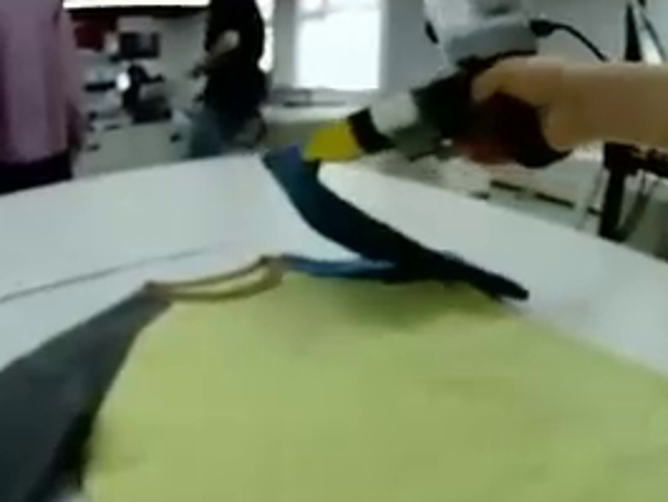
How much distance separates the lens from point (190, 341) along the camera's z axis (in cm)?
34.7

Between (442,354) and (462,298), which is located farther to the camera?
(462,298)

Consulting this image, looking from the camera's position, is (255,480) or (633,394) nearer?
(255,480)

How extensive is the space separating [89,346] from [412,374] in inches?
8.49

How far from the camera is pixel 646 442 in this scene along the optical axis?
0.26 metres

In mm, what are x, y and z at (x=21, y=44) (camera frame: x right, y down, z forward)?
(-951, -704, 1399)

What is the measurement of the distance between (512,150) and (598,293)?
241 mm

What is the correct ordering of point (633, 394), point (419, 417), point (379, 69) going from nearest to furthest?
point (419, 417) < point (633, 394) < point (379, 69)

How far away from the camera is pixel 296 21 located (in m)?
5.86

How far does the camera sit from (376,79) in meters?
5.05

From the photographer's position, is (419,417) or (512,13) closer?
(419,417)

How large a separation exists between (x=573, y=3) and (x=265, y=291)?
5.24m

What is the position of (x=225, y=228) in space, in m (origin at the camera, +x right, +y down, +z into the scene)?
(-0.129, -0.029, 0.634)

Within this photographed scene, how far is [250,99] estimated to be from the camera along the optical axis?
2249mm

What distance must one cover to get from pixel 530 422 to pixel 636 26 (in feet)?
2.53

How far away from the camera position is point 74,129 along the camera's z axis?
5.420 feet

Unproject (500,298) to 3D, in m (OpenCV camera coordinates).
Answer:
(0.145, 0.038, 0.451)

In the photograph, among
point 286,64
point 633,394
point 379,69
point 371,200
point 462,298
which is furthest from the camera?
point 286,64

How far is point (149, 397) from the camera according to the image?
0.28 metres

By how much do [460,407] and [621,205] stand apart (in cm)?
77.2

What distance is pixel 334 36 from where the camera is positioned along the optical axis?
216.50 inches

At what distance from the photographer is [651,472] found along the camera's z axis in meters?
0.23

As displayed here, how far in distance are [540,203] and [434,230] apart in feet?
14.68
